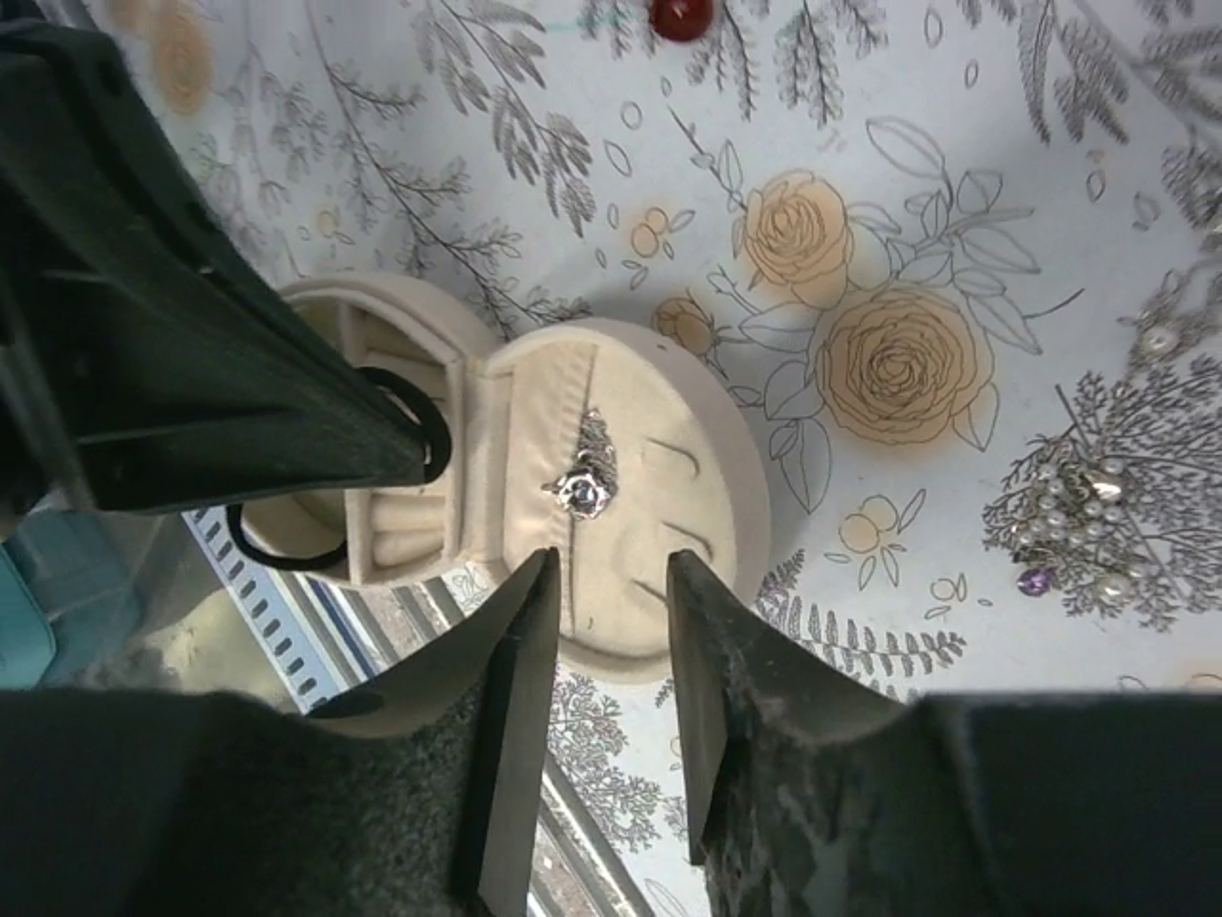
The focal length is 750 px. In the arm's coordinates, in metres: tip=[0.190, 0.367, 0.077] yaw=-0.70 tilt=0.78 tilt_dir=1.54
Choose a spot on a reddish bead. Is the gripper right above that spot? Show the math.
Reddish bead: pixel (676, 27)
Where the gripper would land: (706, 500)
Gap right in the picture ≈ -0.020 m
Gap up in the picture ≈ 0.111 m
Picture right, in the arm's axes = (cos(yaw), sin(yaw)) = (cos(-0.70), sin(-0.70)) = (0.765, -0.644)
Picture up, in the arm's axes = (-sin(yaw), cos(yaw)) = (0.644, 0.765)
Move = gap right × picture right + gap up × picture up = -0.020 × (0.765, -0.644) + 0.111 × (0.644, 0.765) = (0.056, 0.098) m
Goal = tip + move = (0.190, 0.367) + (0.056, 0.098) = (0.246, 0.465) m
Length of the move = √(0.056² + 0.098²) = 0.113 m
Lined up (within 0.02 m)? 0.113 ≥ 0.02, so no
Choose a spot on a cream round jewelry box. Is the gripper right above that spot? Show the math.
Cream round jewelry box: pixel (520, 402)
Where the gripper would land: (706, 500)
Gap right in the picture ≈ -0.062 m
Gap up in the picture ≈ 0.017 m
Picture right, in the arm's axes = (cos(yaw), sin(yaw)) = (cos(-0.70), sin(-0.70)) = (0.765, -0.644)
Picture up, in the arm's axes = (-sin(yaw), cos(yaw)) = (0.644, 0.765)
Move = gap right × picture right + gap up × picture up = -0.062 × (0.765, -0.644) + 0.017 × (0.644, 0.765) = (-0.036, 0.053) m
Goal = tip + move = (0.190, 0.367) + (-0.036, 0.053) = (0.154, 0.420) m
Length of the move = √((-0.036)² + 0.053²) = 0.064 m
Lined up (within 0.02 m)? 0.064 ≥ 0.02, so no
